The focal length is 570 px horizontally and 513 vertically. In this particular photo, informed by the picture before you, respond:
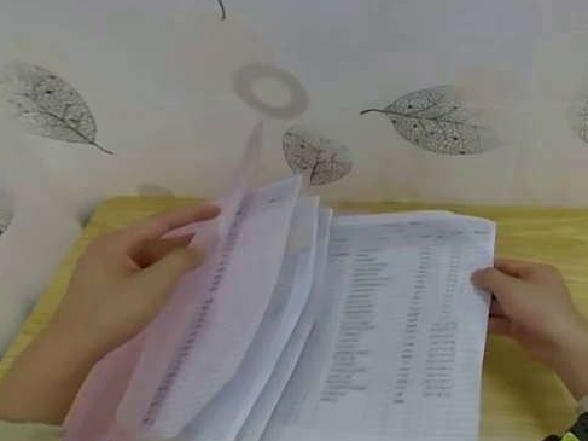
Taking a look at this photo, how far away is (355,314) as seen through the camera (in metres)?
0.555

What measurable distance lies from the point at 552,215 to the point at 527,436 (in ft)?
1.048

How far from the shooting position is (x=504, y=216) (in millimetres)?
686

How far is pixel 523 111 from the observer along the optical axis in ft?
1.790

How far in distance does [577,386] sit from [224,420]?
0.886 ft

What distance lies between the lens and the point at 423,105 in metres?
0.568

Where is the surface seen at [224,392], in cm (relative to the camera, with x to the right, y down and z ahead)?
(-5.0, 14.7, 46.9)

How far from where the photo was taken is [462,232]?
54.9cm

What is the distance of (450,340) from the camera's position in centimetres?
48.2

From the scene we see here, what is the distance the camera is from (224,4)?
1.741 feet

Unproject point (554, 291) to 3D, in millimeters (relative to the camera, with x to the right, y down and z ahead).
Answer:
(217, 67, 444)

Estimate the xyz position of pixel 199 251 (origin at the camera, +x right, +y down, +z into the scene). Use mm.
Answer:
(-68, 27, 475)

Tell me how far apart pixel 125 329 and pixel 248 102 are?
0.289 m

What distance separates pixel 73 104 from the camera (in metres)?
0.680

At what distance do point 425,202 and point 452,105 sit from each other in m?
0.171

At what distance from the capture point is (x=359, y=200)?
2.354ft
